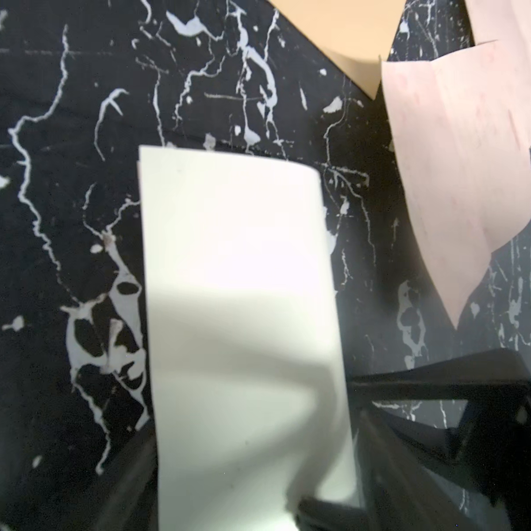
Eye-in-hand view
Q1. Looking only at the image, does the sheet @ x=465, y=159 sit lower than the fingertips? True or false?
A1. false

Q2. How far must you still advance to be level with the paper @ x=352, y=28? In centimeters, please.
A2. 14.9 centimeters

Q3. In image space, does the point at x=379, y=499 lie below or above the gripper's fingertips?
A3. below

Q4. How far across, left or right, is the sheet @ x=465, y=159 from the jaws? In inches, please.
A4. 5.8 inches to the right

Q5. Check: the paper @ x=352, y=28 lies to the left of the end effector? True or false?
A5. false

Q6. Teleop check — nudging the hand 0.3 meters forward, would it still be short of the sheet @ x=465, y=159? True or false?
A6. false

